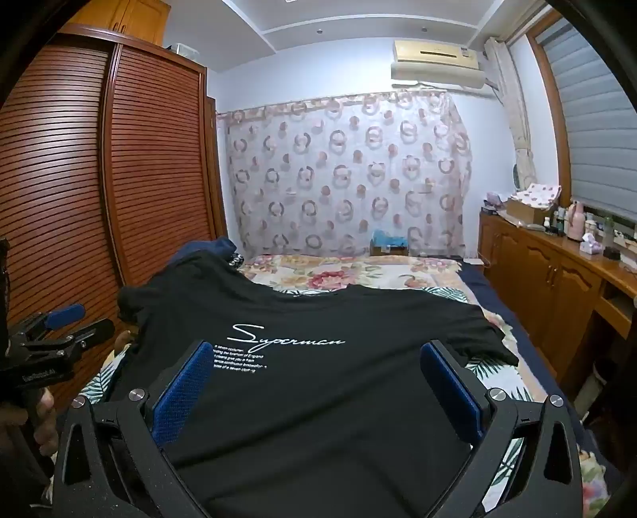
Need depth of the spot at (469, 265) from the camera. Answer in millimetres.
1300
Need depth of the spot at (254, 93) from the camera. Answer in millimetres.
1934
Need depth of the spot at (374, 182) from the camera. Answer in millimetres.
2076
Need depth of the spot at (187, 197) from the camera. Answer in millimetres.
1243
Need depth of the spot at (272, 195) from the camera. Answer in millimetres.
2320
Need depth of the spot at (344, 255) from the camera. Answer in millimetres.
2341
